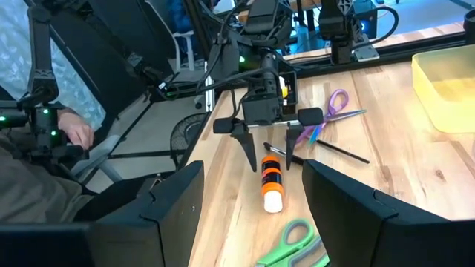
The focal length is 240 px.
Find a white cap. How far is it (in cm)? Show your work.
Pixel: (272, 196)
Edges: (273, 190), (273, 212)
Size in the image = 212 - 190 = 22 px
Physical size ≈ 3.2 cm
Depth = focal length × physical size / size in the image = 240 × 3.2 / 22 = 34.9 cm
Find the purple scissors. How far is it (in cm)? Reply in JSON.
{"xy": [312, 132], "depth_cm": 48.3}
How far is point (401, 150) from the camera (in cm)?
39.5
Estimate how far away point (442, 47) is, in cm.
58.2
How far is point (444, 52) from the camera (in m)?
0.468
